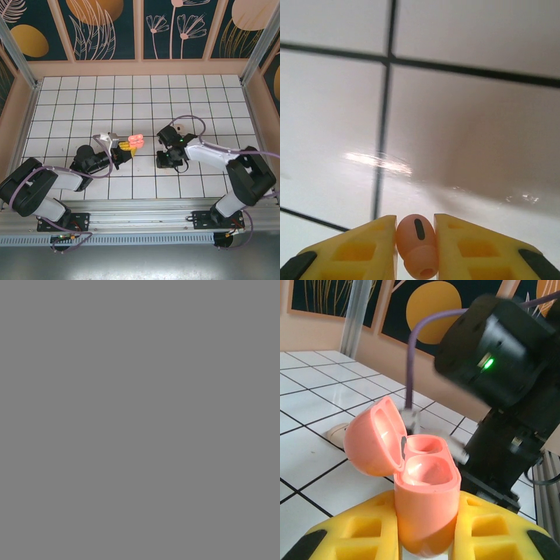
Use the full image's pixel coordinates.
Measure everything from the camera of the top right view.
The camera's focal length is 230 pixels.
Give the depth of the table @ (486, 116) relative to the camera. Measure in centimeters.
about 9.8 centimeters
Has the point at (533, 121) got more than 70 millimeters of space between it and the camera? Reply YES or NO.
YES
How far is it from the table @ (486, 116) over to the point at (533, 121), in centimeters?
about 1.8 centimeters
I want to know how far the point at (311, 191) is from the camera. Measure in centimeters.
about 13.4 centimeters
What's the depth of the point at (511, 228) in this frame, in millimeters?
about 111 millimeters
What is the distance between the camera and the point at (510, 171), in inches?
about 4.0 inches
